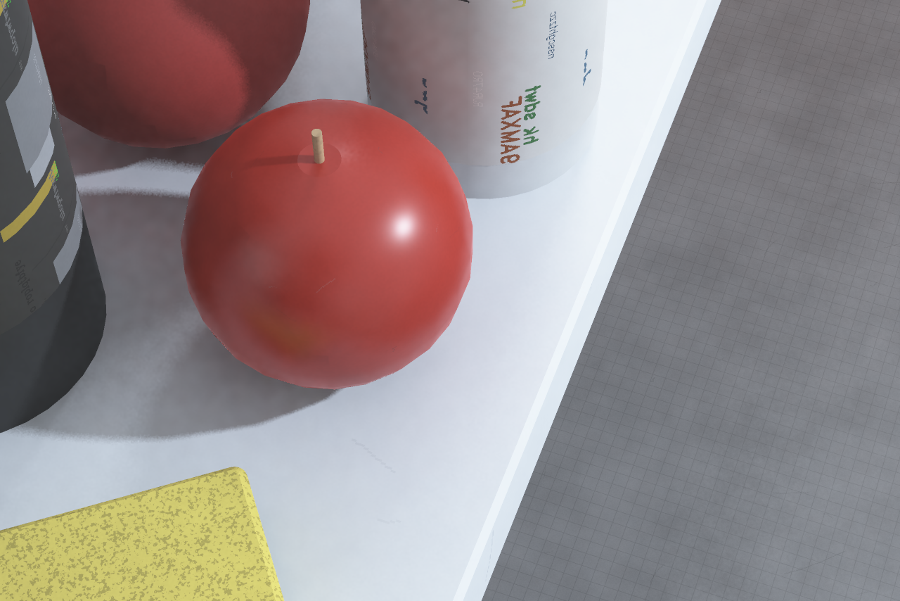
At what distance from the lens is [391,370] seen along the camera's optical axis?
0.495 m

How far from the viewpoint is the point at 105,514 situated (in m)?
0.471

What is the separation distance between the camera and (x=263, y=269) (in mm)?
470

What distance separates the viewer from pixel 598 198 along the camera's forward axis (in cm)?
55.4

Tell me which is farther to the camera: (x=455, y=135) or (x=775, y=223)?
(x=775, y=223)

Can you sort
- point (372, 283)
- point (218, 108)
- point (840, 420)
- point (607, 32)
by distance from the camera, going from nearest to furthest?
point (372, 283) < point (218, 108) < point (607, 32) < point (840, 420)

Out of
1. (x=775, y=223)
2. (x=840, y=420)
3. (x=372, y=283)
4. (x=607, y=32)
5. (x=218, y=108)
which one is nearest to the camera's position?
(x=372, y=283)

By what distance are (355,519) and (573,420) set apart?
0.990 meters

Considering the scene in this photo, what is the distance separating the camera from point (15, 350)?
1.607 ft

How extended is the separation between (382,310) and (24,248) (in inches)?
3.39

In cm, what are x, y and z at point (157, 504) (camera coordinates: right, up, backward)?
(-7.0, -4.9, -47.2)

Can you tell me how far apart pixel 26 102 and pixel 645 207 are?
1.178 m

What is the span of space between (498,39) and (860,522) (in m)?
0.996

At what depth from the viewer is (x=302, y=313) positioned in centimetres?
47.1

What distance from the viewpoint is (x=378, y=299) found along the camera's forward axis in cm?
47.3

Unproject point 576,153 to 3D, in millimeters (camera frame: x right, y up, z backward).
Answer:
(36, 42, -558)

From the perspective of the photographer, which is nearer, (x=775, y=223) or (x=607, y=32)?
(x=607, y=32)

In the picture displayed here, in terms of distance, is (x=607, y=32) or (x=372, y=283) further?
(x=607, y=32)

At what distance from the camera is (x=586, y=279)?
0.539 meters

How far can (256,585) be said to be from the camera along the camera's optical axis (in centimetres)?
46.0

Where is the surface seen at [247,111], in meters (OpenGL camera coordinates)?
(-0.056, 0.052, -0.541)

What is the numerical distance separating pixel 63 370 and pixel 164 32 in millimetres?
92

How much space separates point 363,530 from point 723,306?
3.511 ft
